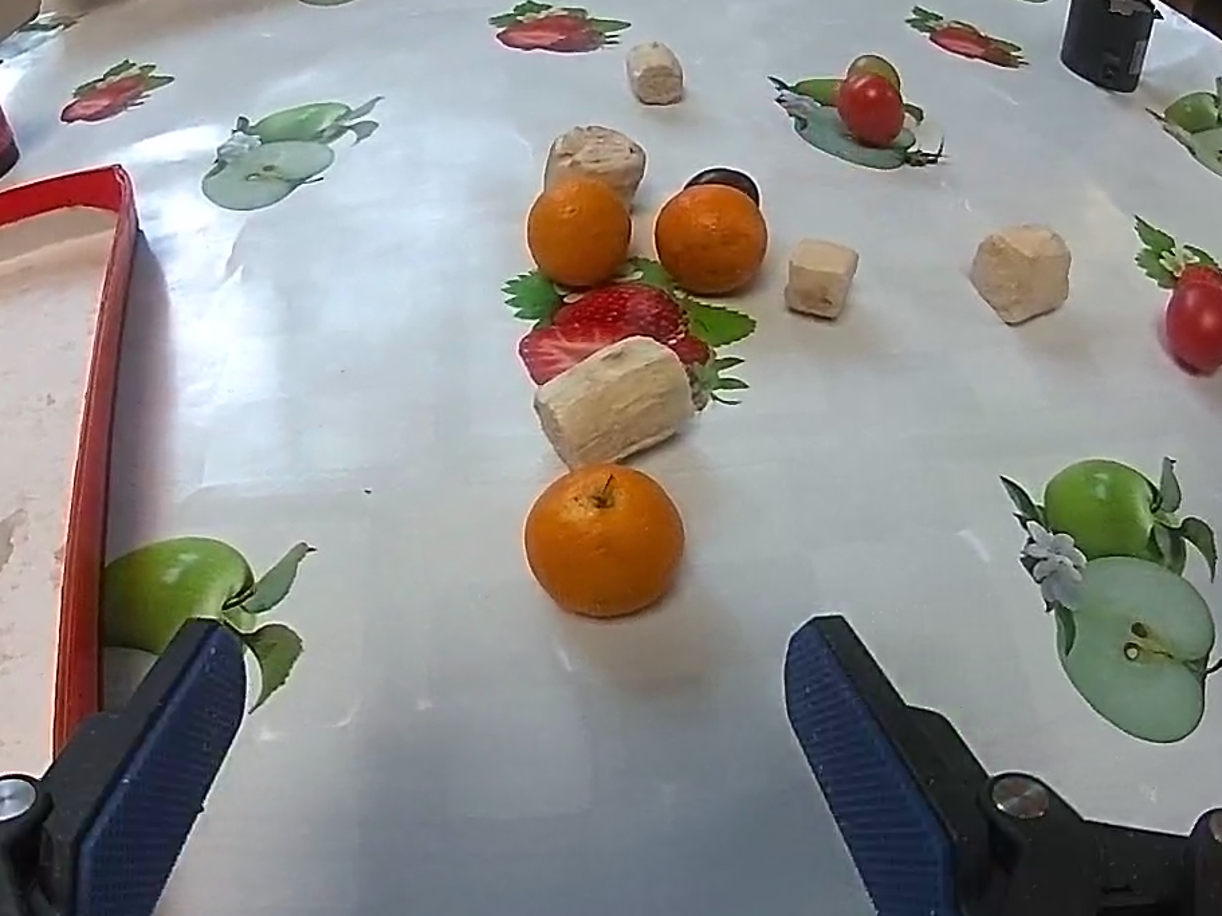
Q: If things can only be pushed rightward in the camera's view, which of the tomato @ (1206, 322) or the orange @ (602, 529) should be pushed to widen the gap between them?
A: the tomato
Q: If this photo were mirrored by mistake, on which side of the orange @ (602, 529) would the tomato @ (1206, 322) appear, left or right?
A: left
